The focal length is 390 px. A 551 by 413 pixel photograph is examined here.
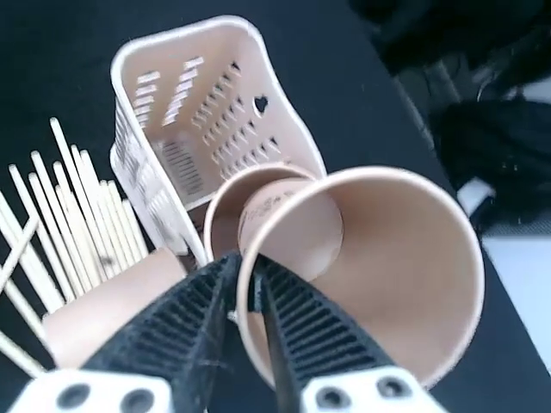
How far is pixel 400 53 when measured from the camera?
29.09 inches

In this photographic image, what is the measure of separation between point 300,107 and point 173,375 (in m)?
0.313

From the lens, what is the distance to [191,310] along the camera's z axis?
0.329 ft

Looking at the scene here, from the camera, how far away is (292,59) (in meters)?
0.366

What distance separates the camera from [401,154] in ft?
1.324

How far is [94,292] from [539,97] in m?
0.976

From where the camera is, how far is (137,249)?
0.305 metres

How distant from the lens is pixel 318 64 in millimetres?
376

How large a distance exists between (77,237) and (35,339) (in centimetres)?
7.4

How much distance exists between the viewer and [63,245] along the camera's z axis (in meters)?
0.286

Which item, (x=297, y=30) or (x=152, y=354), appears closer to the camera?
(x=152, y=354)

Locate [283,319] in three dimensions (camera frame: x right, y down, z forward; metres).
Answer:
(0.003, 0.030, 0.099)

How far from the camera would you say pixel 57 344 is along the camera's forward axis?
207 mm

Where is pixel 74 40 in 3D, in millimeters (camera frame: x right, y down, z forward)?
(-150, -123, 300)

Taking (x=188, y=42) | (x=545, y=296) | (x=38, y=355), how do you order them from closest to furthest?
(x=188, y=42) < (x=38, y=355) < (x=545, y=296)

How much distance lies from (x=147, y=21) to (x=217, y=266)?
276 millimetres

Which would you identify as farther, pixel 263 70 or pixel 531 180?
pixel 531 180
